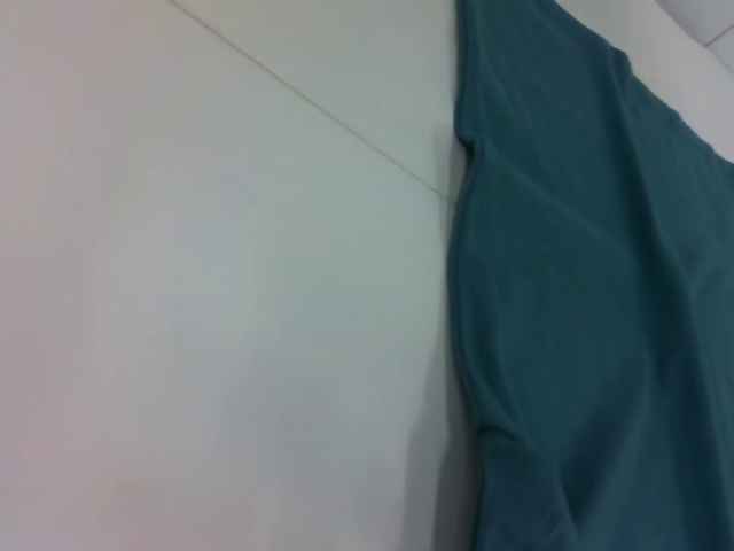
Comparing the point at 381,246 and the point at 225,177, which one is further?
the point at 381,246

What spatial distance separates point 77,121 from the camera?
0.21 metres

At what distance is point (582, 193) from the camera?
0.42m

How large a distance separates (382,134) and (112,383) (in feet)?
0.60

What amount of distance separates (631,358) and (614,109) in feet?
0.76

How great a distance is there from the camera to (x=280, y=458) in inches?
7.97

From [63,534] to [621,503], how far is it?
0.720 feet

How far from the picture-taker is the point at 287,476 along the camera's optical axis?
0.20 meters

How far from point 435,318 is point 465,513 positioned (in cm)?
7.6

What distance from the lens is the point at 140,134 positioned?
22.8cm

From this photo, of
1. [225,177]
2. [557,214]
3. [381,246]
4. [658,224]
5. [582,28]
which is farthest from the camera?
[582,28]

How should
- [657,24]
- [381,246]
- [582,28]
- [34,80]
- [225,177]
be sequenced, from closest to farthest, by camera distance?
[34,80] < [225,177] < [381,246] < [582,28] < [657,24]

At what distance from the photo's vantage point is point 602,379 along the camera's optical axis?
1.089 feet

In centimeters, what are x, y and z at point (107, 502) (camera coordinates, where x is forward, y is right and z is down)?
(16.7, -6.0, 5.2)

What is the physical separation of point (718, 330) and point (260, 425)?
1.164 feet

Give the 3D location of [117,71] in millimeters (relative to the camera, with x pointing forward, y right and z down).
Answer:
(235, -80, -69)

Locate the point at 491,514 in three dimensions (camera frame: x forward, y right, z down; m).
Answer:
(0.232, 0.043, 0.077)

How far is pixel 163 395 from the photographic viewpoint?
0.19m

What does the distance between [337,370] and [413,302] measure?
0.182ft

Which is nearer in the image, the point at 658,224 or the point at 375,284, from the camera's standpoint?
the point at 375,284

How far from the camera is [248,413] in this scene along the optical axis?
20.3 cm

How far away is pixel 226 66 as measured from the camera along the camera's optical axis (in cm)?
27.3

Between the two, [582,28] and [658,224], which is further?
[582,28]
